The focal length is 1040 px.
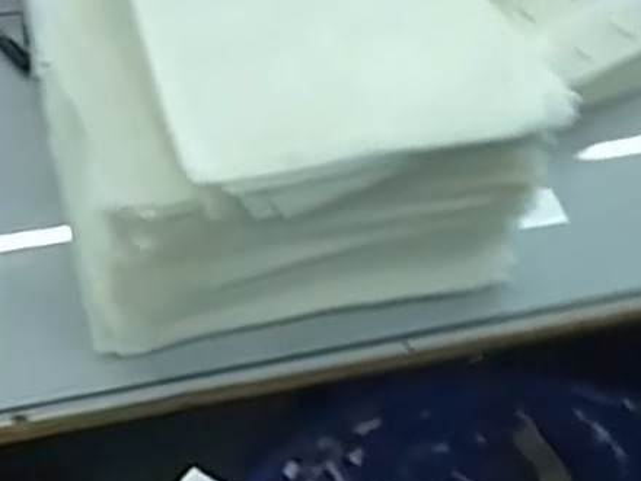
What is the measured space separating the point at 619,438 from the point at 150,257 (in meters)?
0.498

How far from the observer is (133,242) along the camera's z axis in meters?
0.610

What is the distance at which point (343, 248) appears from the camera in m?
0.658

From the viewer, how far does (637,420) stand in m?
0.904

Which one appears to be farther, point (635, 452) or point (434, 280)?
point (635, 452)

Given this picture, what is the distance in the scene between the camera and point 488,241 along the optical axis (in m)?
0.699

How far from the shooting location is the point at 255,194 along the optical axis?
22.21 inches

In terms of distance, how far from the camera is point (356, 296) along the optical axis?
0.706m

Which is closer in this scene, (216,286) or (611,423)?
(216,286)

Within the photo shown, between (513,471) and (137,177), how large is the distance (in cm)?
52.7

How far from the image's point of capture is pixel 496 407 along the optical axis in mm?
935

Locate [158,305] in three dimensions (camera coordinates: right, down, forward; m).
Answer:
(-0.101, 0.040, 0.638)

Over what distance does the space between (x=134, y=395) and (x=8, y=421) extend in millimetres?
81

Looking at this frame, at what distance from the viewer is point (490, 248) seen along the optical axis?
70.7 centimetres

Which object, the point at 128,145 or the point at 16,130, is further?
the point at 16,130

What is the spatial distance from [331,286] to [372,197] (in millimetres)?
86

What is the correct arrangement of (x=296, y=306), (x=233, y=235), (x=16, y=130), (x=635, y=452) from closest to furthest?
(x=233, y=235) → (x=296, y=306) → (x=16, y=130) → (x=635, y=452)

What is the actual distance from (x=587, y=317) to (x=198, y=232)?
0.296 m

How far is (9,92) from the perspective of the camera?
0.815m

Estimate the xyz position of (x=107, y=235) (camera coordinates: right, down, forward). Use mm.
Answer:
(-129, -3, 617)

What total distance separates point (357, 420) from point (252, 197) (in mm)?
389

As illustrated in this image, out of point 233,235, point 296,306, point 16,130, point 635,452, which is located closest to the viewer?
point 233,235

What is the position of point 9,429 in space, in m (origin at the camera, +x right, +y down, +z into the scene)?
(-0.198, 0.120, 0.649)
